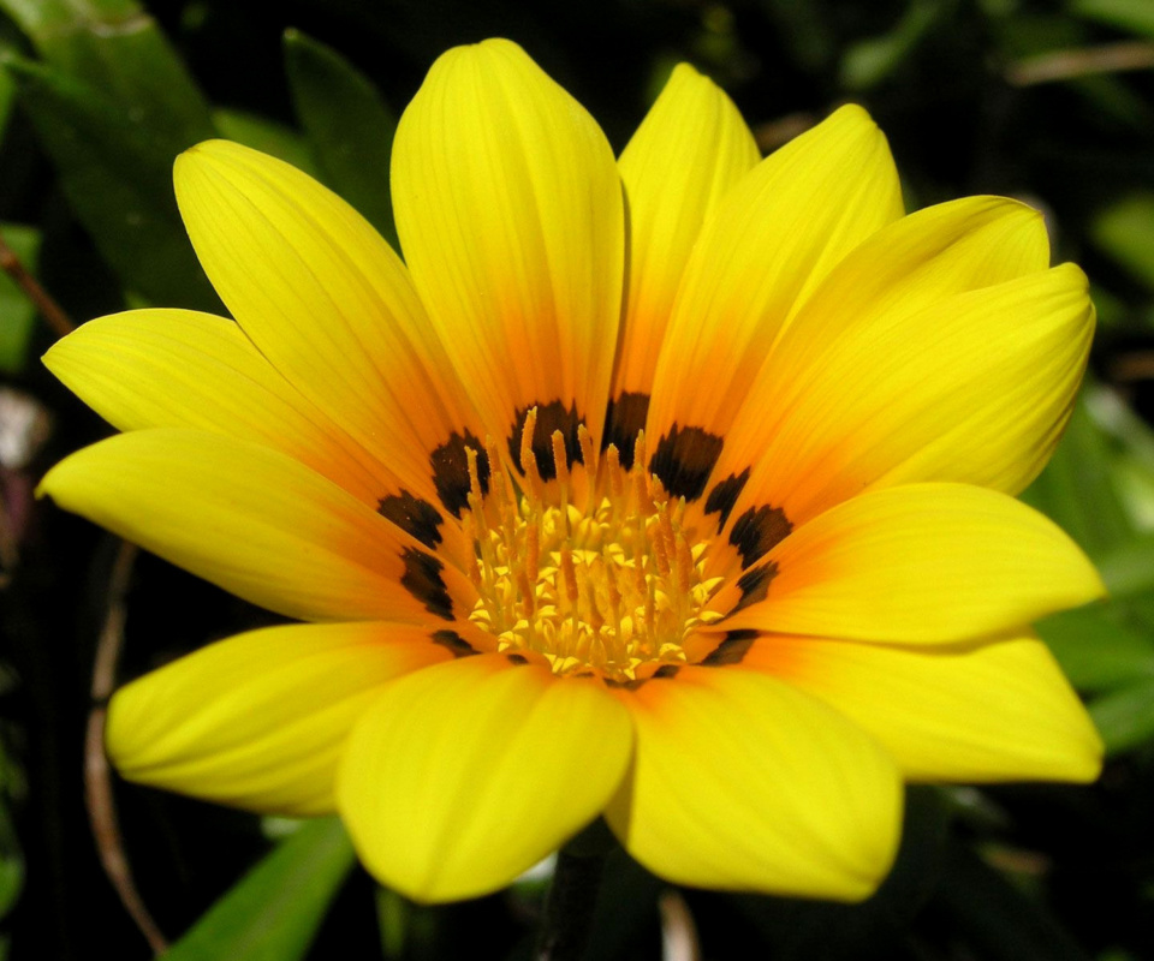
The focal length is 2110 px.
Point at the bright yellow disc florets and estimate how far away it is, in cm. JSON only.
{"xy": [587, 565], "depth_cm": 15.4}
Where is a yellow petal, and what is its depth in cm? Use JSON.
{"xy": [515, 238], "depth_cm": 14.5}
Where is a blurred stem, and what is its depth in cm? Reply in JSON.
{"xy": [99, 760], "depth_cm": 16.4}
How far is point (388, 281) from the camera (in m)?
0.141
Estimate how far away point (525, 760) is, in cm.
11.7
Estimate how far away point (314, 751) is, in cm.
11.9
